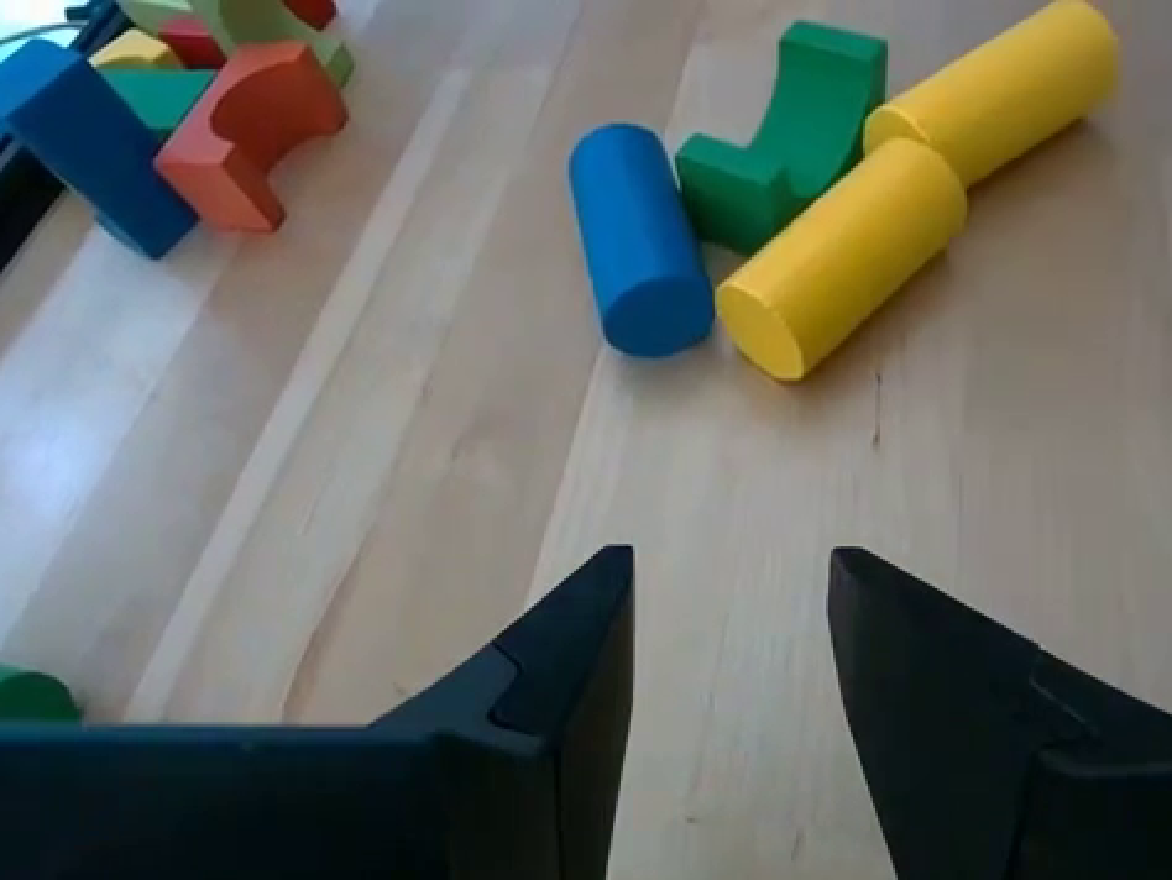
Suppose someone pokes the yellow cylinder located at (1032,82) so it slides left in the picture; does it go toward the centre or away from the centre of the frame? toward the centre
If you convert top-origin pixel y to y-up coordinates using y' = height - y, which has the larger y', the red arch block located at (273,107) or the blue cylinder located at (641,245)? the red arch block
